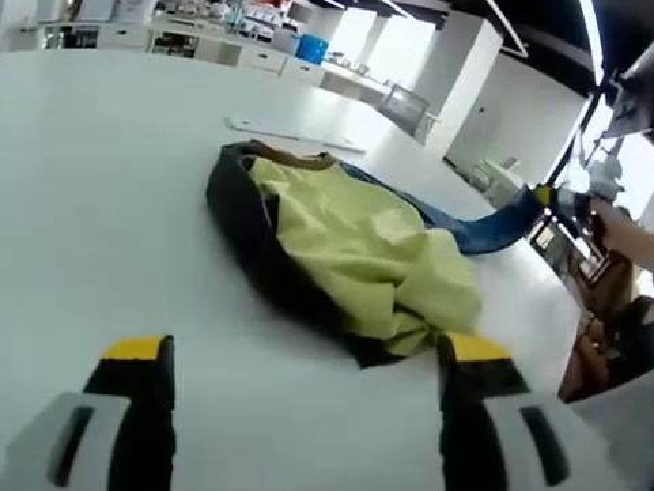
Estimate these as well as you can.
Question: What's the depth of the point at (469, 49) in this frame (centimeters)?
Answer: It's roughly 305.1 cm from the lens.

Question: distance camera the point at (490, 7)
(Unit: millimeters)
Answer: Roughly 2480 mm from the viewpoint.

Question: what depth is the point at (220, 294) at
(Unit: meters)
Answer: Close to 0.200 m.

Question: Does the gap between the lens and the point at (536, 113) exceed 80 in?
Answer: Yes.

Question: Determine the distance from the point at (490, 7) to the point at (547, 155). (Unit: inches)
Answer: Around 95.4 in, point to point.

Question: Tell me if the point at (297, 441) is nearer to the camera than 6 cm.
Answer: No.

